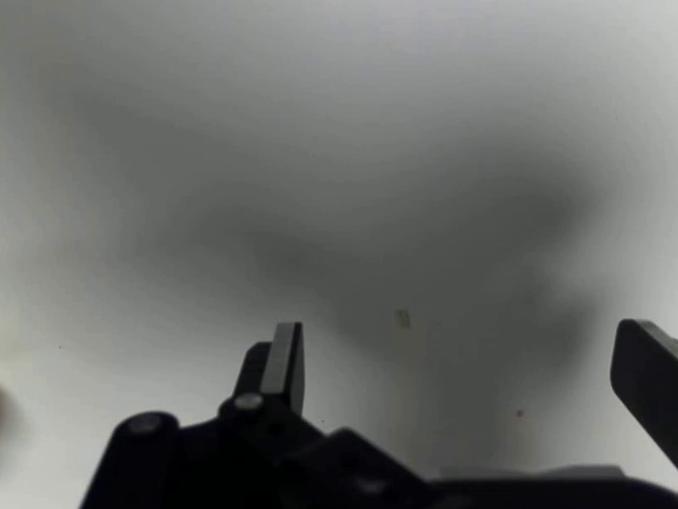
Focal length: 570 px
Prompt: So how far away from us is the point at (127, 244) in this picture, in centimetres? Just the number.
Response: 26.9

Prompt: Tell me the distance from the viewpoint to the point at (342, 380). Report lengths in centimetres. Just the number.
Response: 29.5

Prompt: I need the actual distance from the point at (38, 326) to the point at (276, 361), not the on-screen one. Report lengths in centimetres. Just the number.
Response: 20.5

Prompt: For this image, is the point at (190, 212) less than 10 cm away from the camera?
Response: no

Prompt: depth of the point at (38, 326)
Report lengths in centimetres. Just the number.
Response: 28.9

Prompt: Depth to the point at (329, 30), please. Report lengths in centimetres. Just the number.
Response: 22.7

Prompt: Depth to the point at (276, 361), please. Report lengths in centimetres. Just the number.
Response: 13.7

